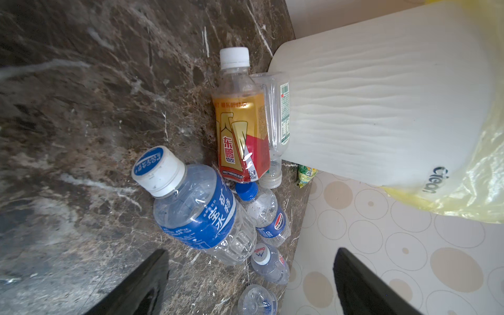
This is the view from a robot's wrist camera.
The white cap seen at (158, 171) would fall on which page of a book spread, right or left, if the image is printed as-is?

left

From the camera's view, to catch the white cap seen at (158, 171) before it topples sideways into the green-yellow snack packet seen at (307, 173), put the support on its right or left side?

right

